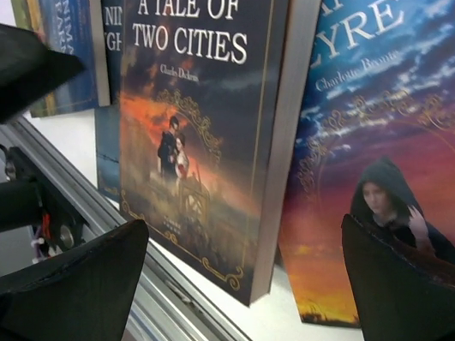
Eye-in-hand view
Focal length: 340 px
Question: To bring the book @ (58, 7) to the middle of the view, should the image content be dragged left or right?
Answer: right

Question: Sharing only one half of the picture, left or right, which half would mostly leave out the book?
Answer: right

